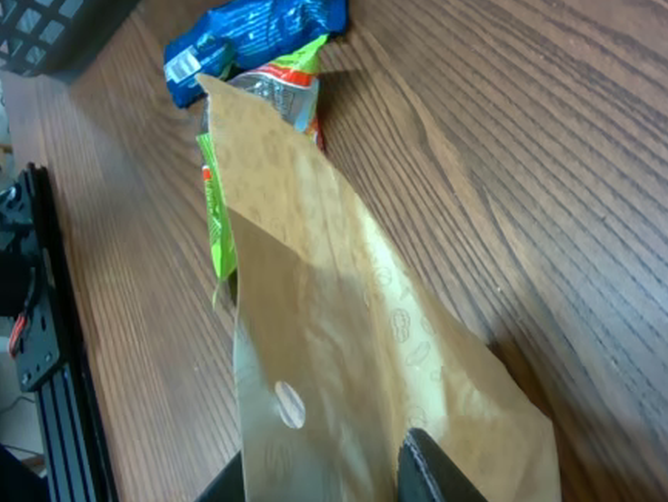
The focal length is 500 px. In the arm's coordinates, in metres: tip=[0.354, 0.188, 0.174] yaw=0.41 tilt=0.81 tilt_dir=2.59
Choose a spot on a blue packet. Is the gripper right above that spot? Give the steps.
Blue packet: pixel (261, 27)
Going straight down, the gripper lands at: (528, 406)
Error right in the image ≈ -0.154 m
Error up in the image ≈ 0.252 m
Image right, in the arm's axes = (cos(yaw), sin(yaw)) = (cos(0.41), sin(0.41)) = (0.917, 0.399)
Image up, in the arm's axes = (-sin(yaw), cos(yaw)) = (-0.399, 0.917)
Move = error right * image right + error up * image up = -0.154 * (0.917, 0.399) + 0.252 * (-0.399, 0.917) = (-0.242, 0.170) m
Goal = tip + move = (0.354, 0.188) + (-0.242, 0.170) = (0.112, 0.358) m
Length of the move = sqrt((-0.242)^2 + 0.170^2) = 0.296 m
Lined up (within 0.02 m)? 0.296 >= 0.02, so no
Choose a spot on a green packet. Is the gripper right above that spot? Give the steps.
Green packet: pixel (283, 81)
Going straight down, the gripper lands at: (528, 406)
Error right in the image ≈ -0.119 m
Error up in the image ≈ 0.189 m
Image right, in the arm's axes = (cos(yaw), sin(yaw)) = (cos(0.41), sin(0.41)) = (0.917, 0.399)
Image up, in the arm's axes = (-sin(yaw), cos(yaw)) = (-0.399, 0.917)
Move = error right * image right + error up * image up = -0.119 * (0.917, 0.399) + 0.189 * (-0.399, 0.917) = (-0.185, 0.126) m
Goal = tip + move = (0.354, 0.188) + (-0.185, 0.126) = (0.169, 0.314) m
Length of the move = sqrt((-0.185)^2 + 0.126^2) = 0.224 m
Lined up (within 0.02 m)? 0.224 >= 0.02, so no
